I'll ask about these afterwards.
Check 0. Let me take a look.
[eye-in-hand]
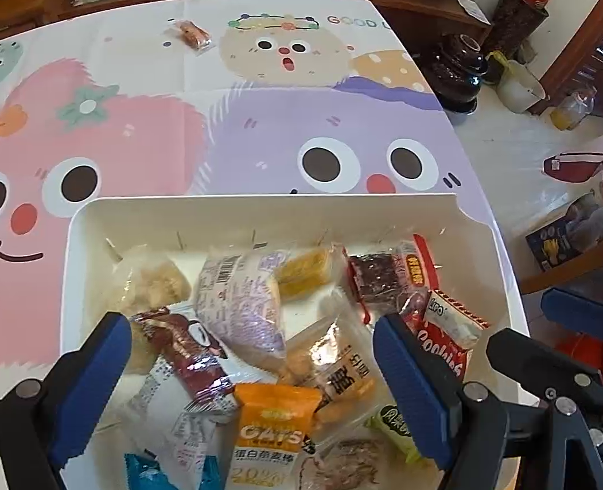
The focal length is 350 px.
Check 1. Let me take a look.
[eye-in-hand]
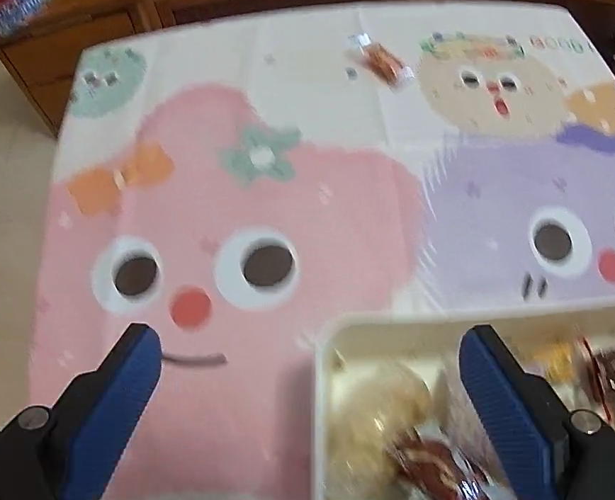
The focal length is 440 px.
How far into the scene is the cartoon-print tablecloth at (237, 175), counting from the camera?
Approximately 37.4 centimeters
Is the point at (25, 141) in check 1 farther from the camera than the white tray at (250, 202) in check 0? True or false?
True
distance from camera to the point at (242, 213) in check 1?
Approximately 35.8 centimeters
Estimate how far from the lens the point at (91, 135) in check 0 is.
Approximately 30.9 centimeters
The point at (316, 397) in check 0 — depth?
Approximately 20.8 centimeters
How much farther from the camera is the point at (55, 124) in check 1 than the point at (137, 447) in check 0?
94.2 centimeters
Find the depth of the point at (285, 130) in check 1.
Approximately 39.1 centimeters
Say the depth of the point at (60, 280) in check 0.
Approximately 25.7 centimeters
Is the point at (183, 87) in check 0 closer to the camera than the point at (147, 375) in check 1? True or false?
False
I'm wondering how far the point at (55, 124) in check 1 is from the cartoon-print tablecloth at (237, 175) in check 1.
Approximately 112.0 centimeters
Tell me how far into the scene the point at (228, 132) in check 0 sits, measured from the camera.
Approximately 34.0 centimeters
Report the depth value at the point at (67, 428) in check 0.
Approximately 6.2 centimeters
